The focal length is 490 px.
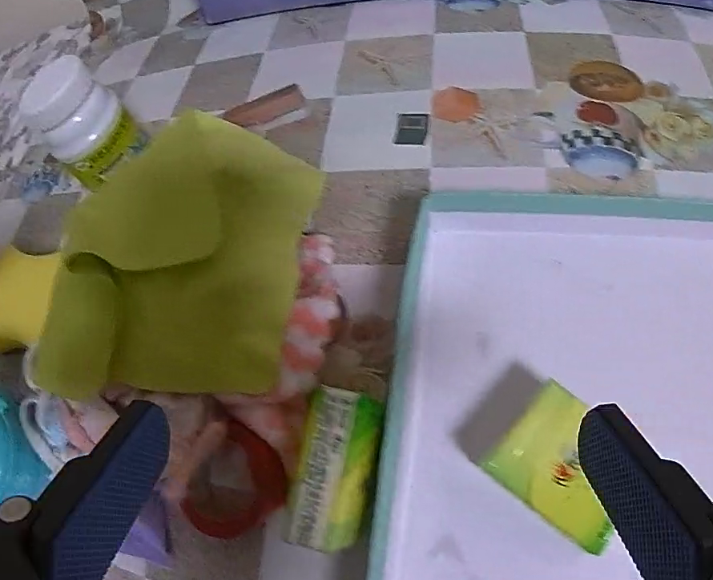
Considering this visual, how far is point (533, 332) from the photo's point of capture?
0.730 feet

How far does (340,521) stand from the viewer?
0.564 ft

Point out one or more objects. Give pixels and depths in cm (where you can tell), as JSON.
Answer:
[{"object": "green cloth", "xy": [185, 273], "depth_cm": 18.9}, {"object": "red ring", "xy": [233, 489]}, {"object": "green box", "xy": [337, 465], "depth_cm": 17.6}, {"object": "blurred green packet", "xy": [545, 465], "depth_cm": 17.6}, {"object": "white tray", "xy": [642, 305], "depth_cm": 21.4}, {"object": "yellow sponge", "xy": [17, 305], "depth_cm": 26.8}]

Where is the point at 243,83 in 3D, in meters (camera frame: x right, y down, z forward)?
(-0.087, -0.155, 0.344)

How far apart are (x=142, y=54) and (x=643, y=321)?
1.530 feet

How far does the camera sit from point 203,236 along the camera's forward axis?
0.618 feet

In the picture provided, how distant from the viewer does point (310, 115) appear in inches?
12.32

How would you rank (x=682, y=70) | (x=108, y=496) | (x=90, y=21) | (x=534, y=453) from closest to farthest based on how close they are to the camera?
1. (x=108, y=496)
2. (x=534, y=453)
3. (x=682, y=70)
4. (x=90, y=21)

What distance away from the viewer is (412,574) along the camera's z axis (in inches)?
7.53

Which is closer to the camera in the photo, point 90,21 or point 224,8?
point 224,8

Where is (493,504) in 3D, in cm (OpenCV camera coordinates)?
(5.9, 9.5, 19.6)

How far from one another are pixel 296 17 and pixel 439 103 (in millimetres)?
169

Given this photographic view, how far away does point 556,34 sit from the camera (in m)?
0.30

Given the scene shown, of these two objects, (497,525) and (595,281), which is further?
(595,281)

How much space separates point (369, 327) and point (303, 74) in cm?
20.1

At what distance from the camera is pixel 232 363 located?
200 millimetres

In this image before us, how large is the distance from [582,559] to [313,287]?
0.17m

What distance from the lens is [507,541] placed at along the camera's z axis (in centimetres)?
18.9
